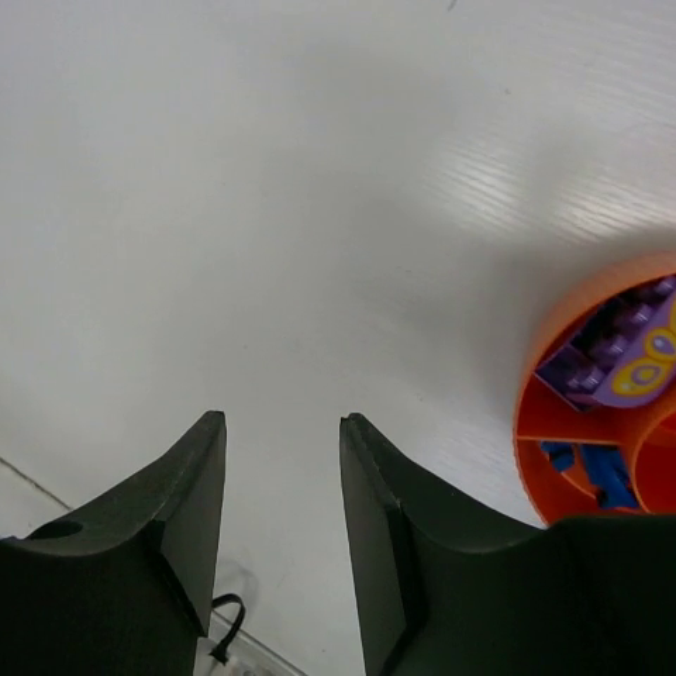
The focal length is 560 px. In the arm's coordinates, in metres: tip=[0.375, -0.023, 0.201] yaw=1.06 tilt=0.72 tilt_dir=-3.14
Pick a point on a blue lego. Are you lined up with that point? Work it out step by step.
Blue lego: pixel (602, 461)
Going straight down, the gripper lands at: (424, 299)
Offset right in the image: about 0.097 m
Offset up in the image: about -0.059 m
Image right, in the arm's axes = (cos(yaw), sin(yaw)) = (cos(1.06), sin(1.06)) = (0.489, 0.872)
Image up, in the arm's axes = (-sin(yaw), cos(yaw)) = (-0.872, 0.489)
Move = offset right * image right + offset up * image up = 0.097 * (0.489, 0.872) + (-0.059) * (-0.872, 0.489) = (0.099, 0.056) m
Goal = tip + move = (0.375, -0.023) + (0.099, 0.056) = (0.474, 0.033) m
Distance to move = sqrt(0.099^2 + 0.056^2) = 0.114 m
Lined up (within 0.02 m)? 0.114 >= 0.02, so no
